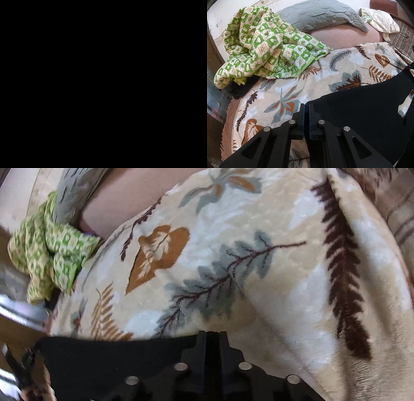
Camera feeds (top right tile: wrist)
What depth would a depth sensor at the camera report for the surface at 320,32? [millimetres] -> About 428 millimeters.
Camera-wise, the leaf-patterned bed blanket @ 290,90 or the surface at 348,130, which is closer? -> Closer: the surface at 348,130
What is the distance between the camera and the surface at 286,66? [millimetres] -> 353 millimeters from the camera.
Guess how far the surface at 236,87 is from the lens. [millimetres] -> I'd say 318 millimeters.
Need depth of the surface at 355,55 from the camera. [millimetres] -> The surface at 355,55 sits about 383 millimeters away.
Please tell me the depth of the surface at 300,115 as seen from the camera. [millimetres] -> That's 92 millimeters.
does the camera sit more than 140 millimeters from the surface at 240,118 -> yes
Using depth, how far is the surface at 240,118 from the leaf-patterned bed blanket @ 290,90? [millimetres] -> Around 275 millimeters.
